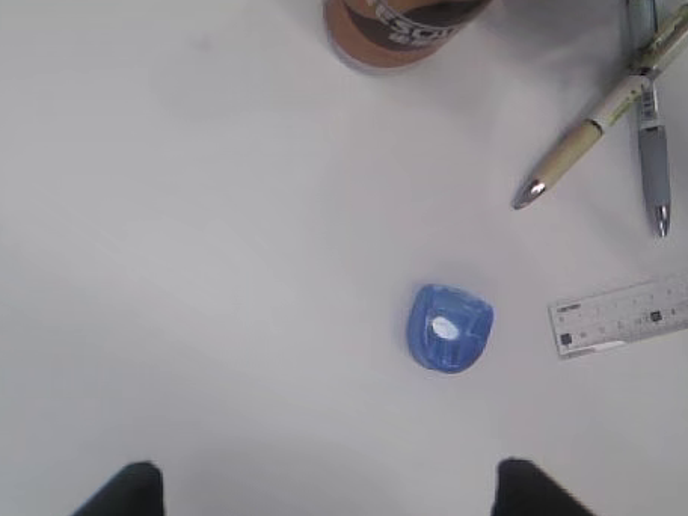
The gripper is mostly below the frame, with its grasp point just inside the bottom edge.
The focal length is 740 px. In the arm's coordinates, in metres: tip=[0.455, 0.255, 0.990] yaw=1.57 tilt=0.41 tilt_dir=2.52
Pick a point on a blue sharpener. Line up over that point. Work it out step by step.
Blue sharpener: pixel (448, 329)
Where the gripper would land: (201, 369)
Offset right in the image ~ 0.114 m
Offset up in the image ~ 0.019 m
Image right, in the arm's axes = (cos(yaw), sin(yaw)) = (cos(1.57), sin(1.57)) = (0.001, 1.000)
Image up, in the arm's axes = (-sin(yaw), cos(yaw)) = (-1.000, 0.001)
Move = offset right * image right + offset up * image up = 0.114 * (0.001, 1.000) + 0.019 * (-1.000, 0.001) = (-0.019, 0.114) m
New position = tip + move = (0.455, 0.255) + (-0.019, 0.114) = (0.436, 0.369) m
Distance to move = sqrt((-0.019)**2 + 0.114**2) = 0.116 m
Already lined up (within 0.02 m)? 0.116 >= 0.02, so no
